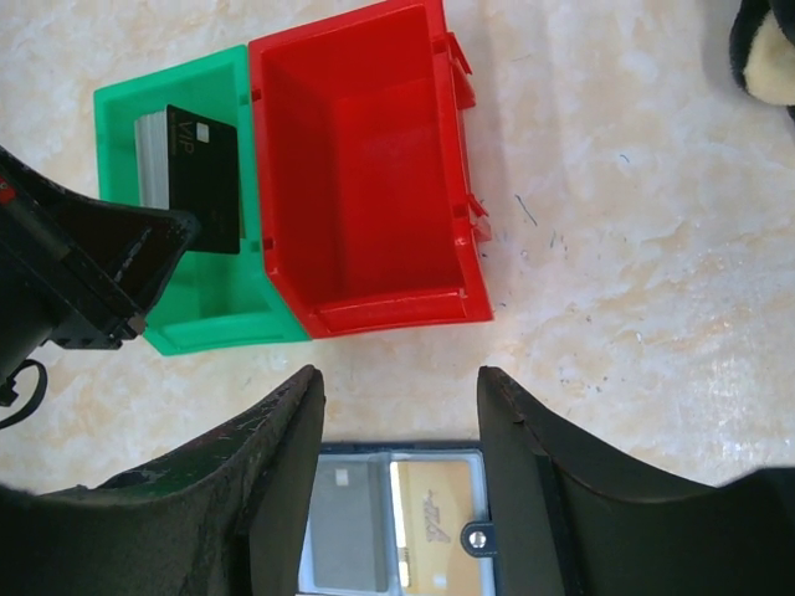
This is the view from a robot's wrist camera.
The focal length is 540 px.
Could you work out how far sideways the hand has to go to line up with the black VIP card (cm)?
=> left 14.7 cm
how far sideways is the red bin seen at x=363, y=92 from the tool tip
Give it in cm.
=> left 3.2 cm
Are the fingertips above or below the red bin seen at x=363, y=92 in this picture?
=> below
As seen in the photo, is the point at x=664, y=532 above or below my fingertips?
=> below
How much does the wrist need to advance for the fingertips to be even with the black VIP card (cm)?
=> 25.2 cm
